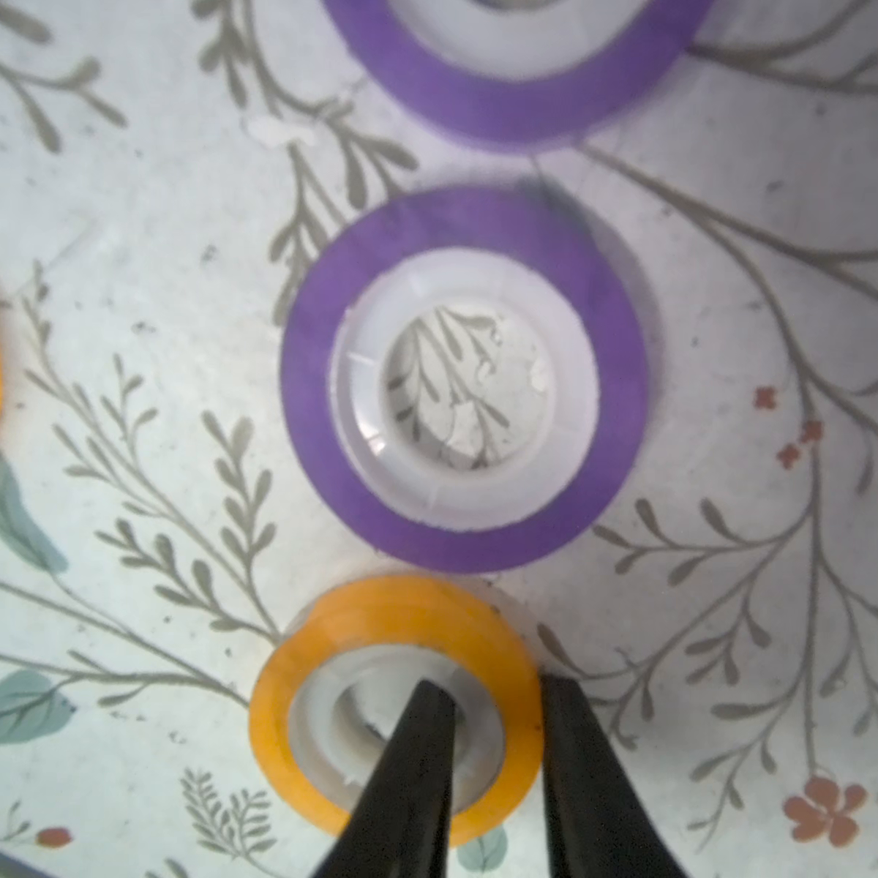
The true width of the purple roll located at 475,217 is 5.6 cm.
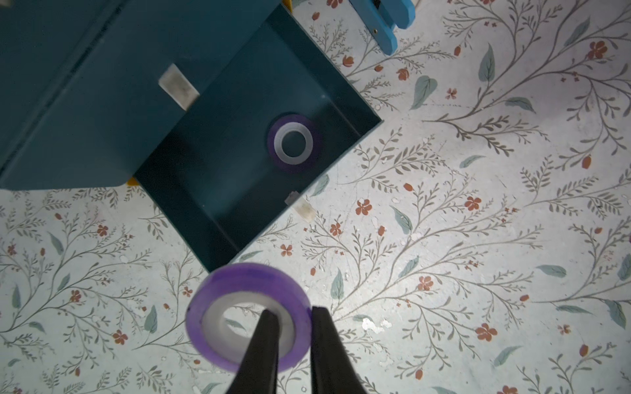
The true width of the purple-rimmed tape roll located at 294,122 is 5.3 cm.
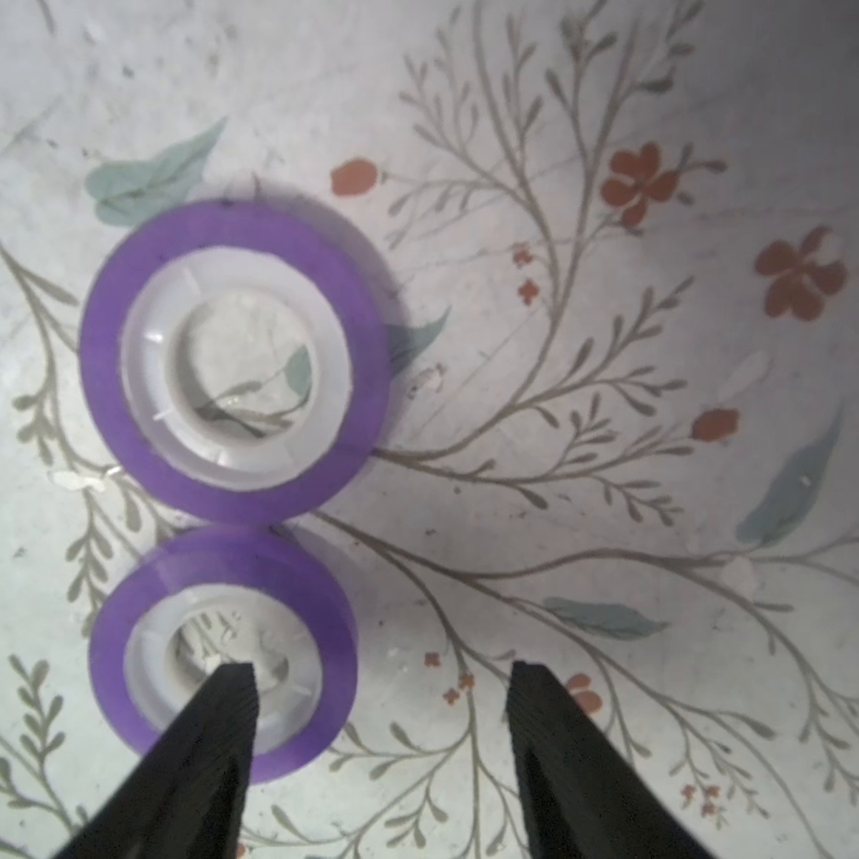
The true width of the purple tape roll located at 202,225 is 5.4 cm.
